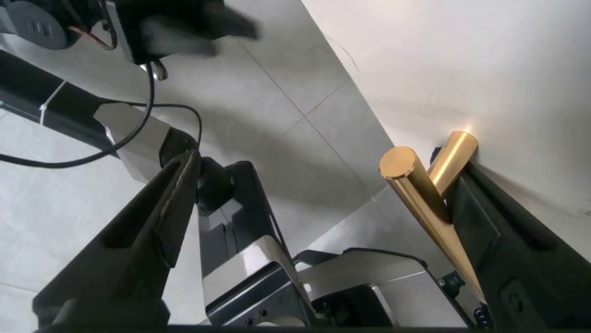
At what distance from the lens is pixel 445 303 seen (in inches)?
24.92

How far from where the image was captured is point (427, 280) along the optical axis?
668 mm

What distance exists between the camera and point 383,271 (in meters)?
0.72

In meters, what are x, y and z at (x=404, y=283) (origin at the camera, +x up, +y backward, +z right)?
(-0.264, -0.686, 0.248)

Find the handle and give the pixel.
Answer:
[427,201]

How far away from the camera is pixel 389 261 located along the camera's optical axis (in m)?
0.72

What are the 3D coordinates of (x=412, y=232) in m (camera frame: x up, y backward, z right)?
(-0.182, -0.841, 0.324)

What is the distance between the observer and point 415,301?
0.66 metres

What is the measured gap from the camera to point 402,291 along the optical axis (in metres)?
0.68

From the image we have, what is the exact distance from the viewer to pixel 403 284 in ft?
2.25

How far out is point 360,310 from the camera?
70.9cm
